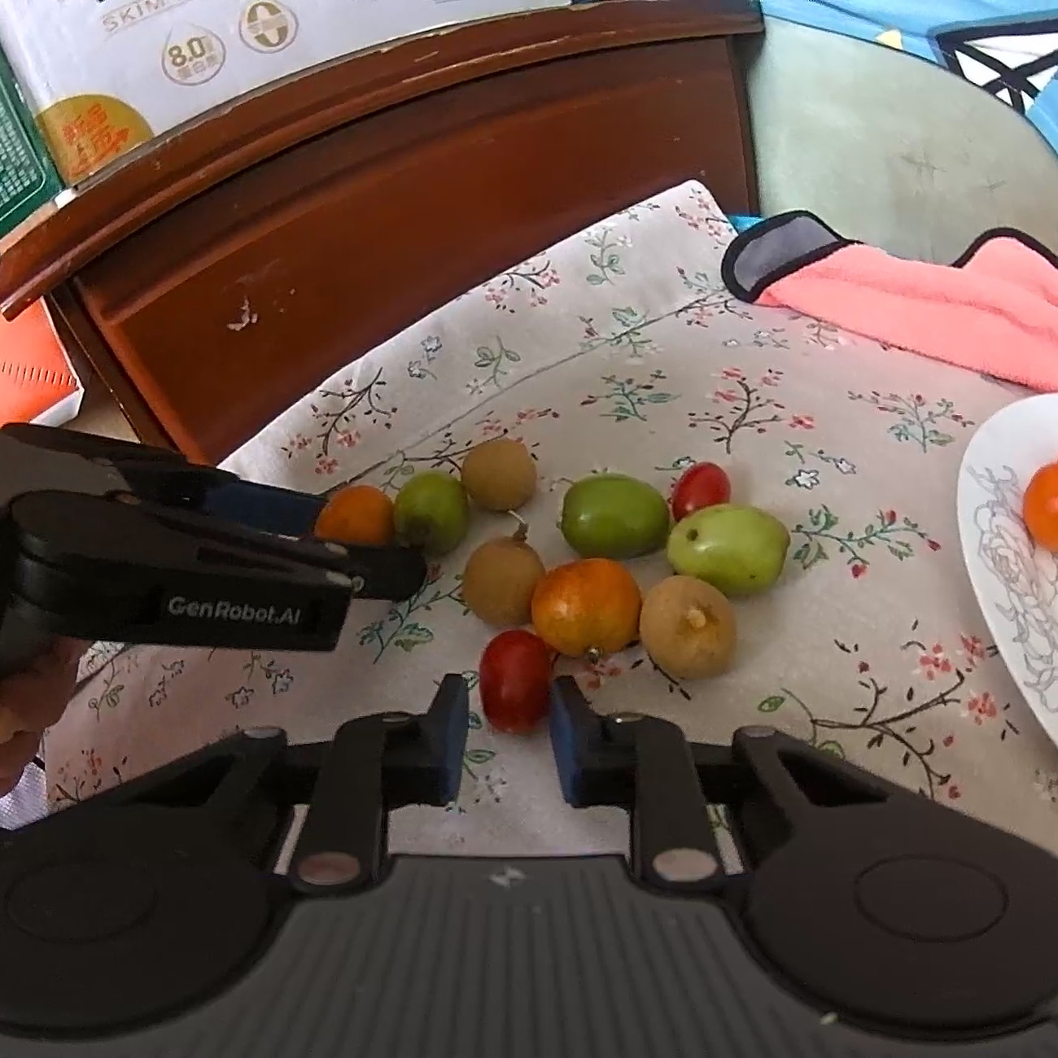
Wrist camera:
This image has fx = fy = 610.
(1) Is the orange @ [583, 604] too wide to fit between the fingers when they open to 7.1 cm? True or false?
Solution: False
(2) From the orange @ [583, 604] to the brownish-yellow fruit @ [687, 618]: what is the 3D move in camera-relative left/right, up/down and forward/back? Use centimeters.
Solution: Right: 2.6 cm, down: 0.3 cm, back: 1.2 cm
